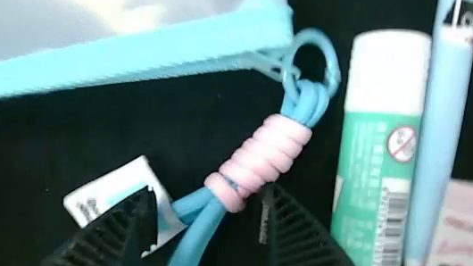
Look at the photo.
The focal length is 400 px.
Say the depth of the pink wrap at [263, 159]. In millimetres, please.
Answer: The pink wrap at [263, 159] sits about 129 millimetres away.
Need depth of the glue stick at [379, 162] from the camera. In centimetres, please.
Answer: The glue stick at [379, 162] sits about 11.7 centimetres away.
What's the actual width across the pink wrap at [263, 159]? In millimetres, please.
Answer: Roughly 16 millimetres.
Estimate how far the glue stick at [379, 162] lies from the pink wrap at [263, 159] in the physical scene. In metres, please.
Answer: Estimated: 0.033 metres.
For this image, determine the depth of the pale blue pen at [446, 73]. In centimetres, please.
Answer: Roughly 11.8 centimetres.
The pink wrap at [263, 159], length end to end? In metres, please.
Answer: around 0.034 metres
